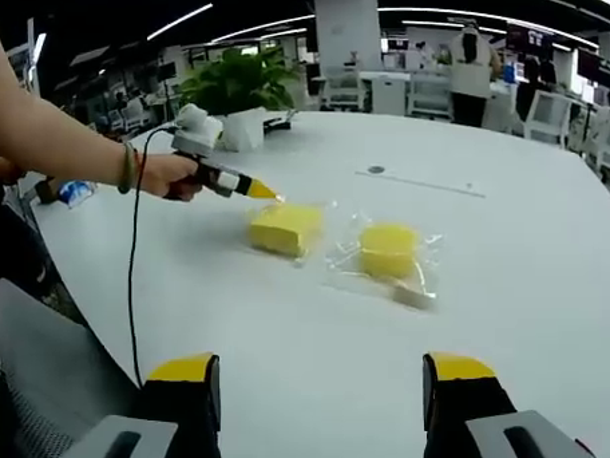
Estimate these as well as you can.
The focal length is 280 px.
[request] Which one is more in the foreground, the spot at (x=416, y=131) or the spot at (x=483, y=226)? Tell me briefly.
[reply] Looks like the spot at (x=483, y=226).
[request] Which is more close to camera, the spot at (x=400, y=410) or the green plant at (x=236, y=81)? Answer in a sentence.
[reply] The closer one is the spot at (x=400, y=410).
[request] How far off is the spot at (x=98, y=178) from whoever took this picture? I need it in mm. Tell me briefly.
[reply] 338 millimetres or so.
